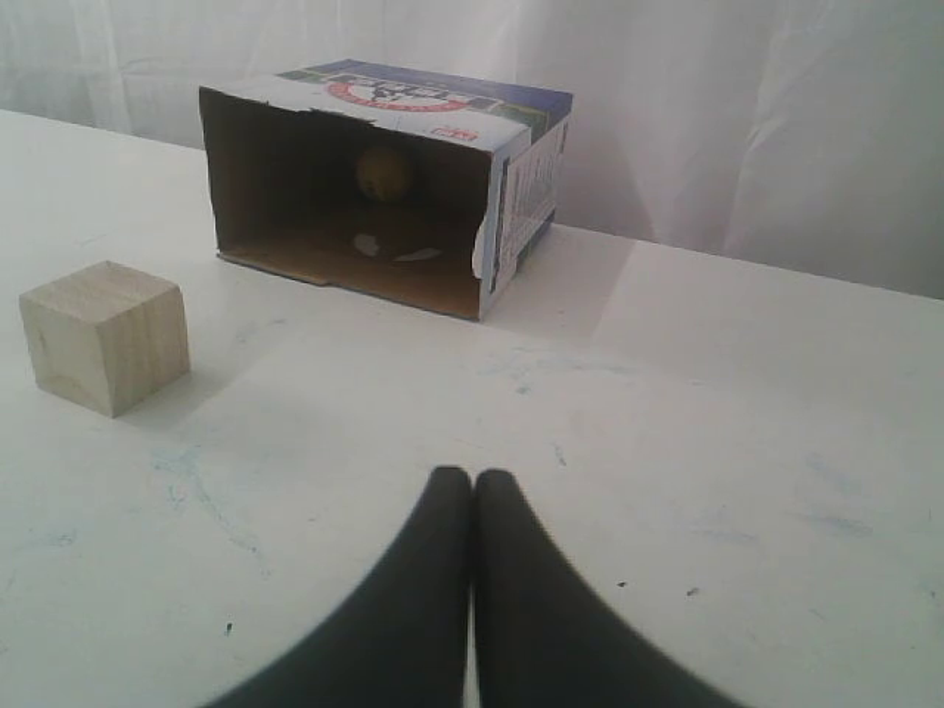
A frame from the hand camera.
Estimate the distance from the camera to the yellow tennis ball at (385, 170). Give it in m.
About 0.727 metres.
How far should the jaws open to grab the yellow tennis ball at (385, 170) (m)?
About 0.055 metres.
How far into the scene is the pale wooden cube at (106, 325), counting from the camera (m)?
About 0.403 metres.
